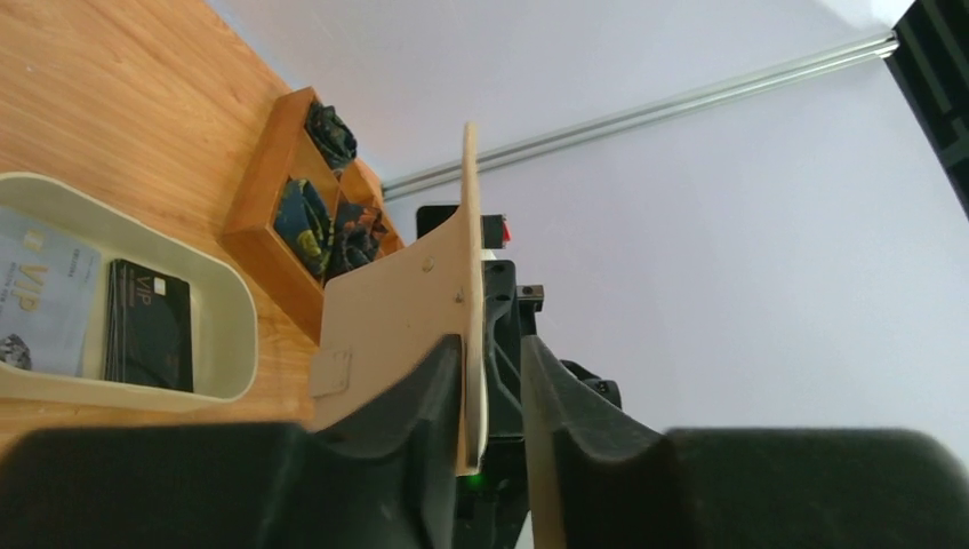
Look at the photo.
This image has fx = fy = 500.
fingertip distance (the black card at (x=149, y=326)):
28.0cm
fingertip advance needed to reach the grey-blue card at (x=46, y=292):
7.5cm
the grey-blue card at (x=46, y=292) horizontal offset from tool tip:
Left by 23.8cm
